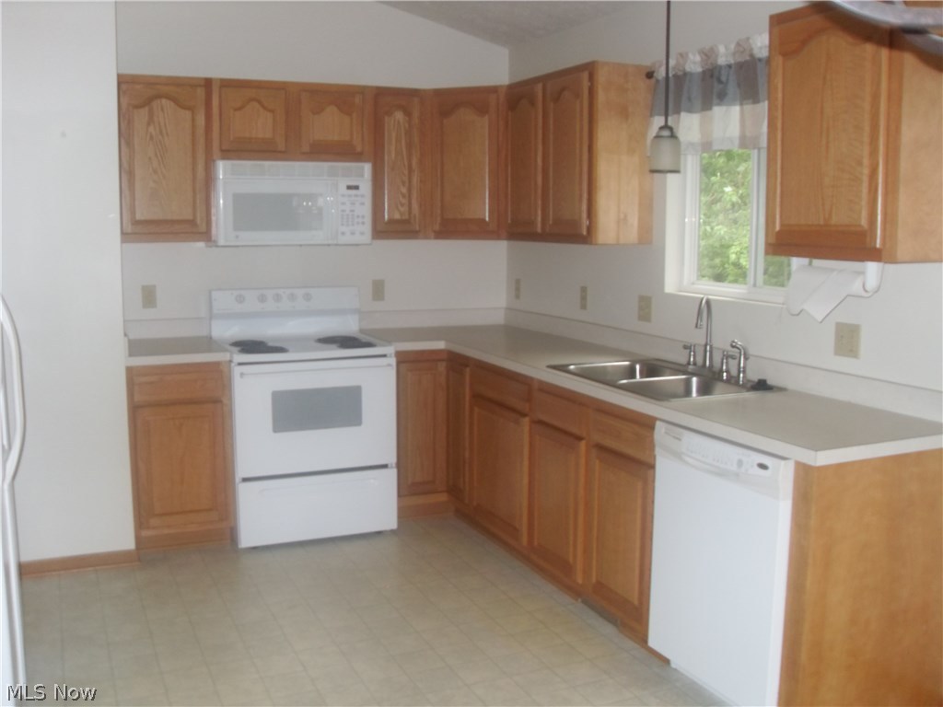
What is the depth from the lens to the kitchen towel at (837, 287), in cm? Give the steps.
Opposite edges: (786, 288), (880, 288)
Actual size across the view ≈ 28.4 cm
Apparent size = 880 - 786 = 94 px
Focal length ≈ 930 px
Distance from the camera = focal length × actual size / apparent size = 930 × 28.4 / 94 = 281.0 cm
